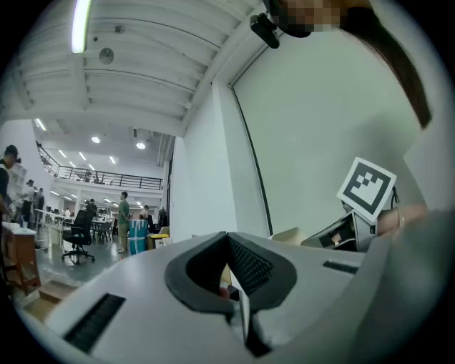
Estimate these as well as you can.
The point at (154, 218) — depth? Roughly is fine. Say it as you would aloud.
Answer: four thousand five hundred ninety-three millimetres
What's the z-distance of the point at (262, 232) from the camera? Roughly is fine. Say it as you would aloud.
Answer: five hundred seventy-three millimetres
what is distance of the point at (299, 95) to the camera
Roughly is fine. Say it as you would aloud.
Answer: five hundred six millimetres
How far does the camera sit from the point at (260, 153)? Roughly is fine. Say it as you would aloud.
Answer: seven hundred twenty-three millimetres
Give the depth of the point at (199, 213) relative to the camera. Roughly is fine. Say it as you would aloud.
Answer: nine hundred nine millimetres
